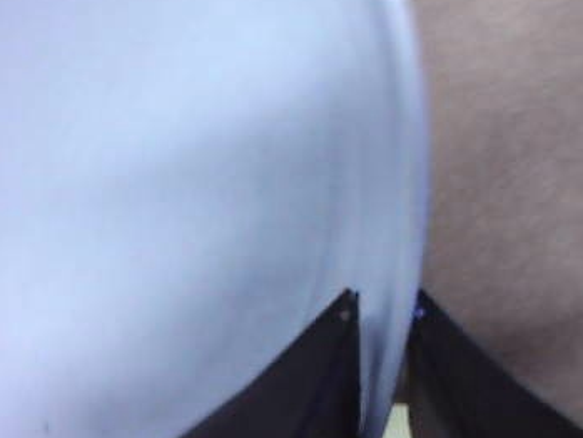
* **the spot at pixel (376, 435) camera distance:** 12.9 cm.
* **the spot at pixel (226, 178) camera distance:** 16.4 cm.
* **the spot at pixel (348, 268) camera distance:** 15.1 cm.
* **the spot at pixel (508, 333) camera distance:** 30.6 cm.
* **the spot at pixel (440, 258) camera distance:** 32.4 cm.
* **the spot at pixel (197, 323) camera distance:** 16.7 cm.
